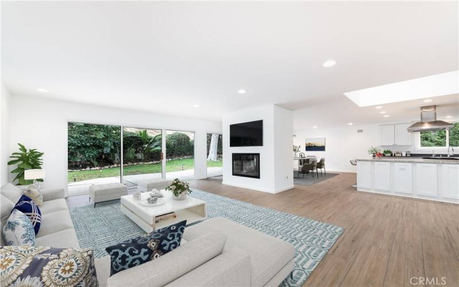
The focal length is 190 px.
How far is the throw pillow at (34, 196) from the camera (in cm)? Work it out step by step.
Opposite edges: (25, 188), (42, 203)
Physical span ≈ 34.0 cm
Span in pixels = √((42 − 25)² + (203 − 188)²) = 23 px
Distance from the camera = focal length × physical span ÷ span in pixels = 190 × 34.0 ÷ 23 = 280.9 cm
